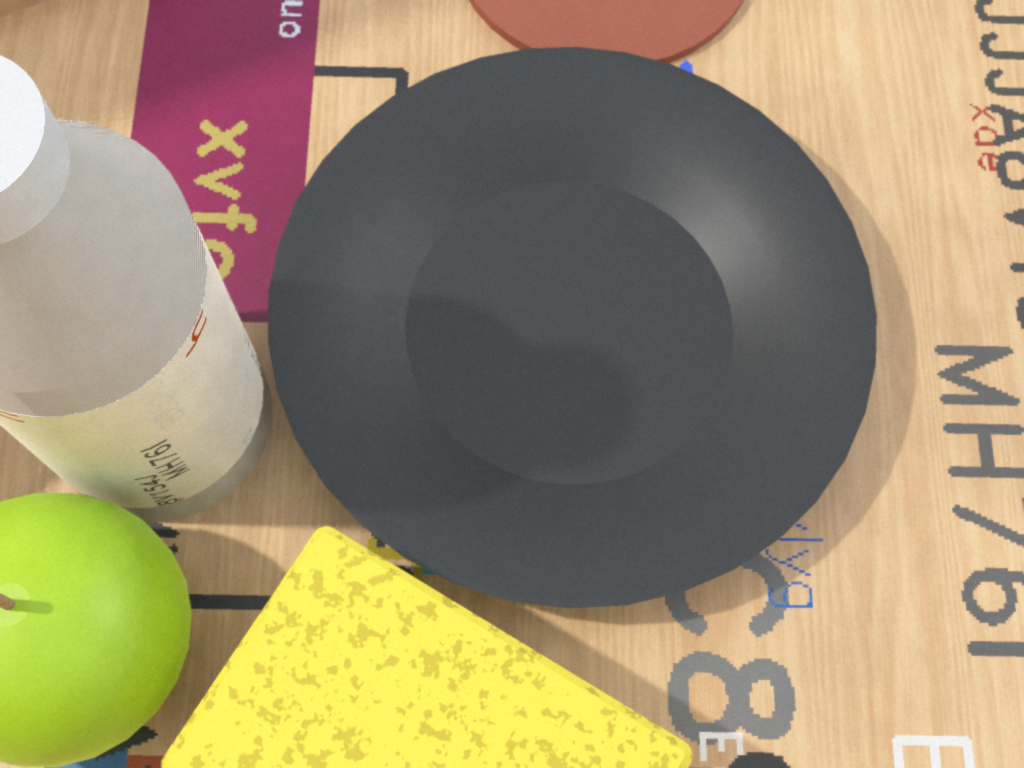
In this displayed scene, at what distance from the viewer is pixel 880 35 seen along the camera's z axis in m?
0.379

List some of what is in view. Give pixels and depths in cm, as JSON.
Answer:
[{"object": "plate", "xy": [572, 327], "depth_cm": 33.9}]

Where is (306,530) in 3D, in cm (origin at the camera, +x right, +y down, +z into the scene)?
(-5.3, 3.8, 32.2)

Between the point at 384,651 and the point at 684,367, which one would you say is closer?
the point at 384,651

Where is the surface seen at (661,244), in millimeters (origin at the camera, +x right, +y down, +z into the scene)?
(42, -39, 348)

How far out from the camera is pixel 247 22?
375 millimetres

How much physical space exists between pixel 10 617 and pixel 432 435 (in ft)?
0.369

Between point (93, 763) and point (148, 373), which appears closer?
point (148, 373)

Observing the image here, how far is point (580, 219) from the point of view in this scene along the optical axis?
350 millimetres

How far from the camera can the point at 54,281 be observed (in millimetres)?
216

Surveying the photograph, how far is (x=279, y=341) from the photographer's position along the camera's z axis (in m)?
0.319

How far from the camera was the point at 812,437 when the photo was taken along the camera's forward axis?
31.7 centimetres

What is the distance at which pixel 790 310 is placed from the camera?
0.334 meters

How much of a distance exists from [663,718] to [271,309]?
0.143 metres

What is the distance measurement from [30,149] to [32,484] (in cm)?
15.0

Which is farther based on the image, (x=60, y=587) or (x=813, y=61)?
(x=813, y=61)

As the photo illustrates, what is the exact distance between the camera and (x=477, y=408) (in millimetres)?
330
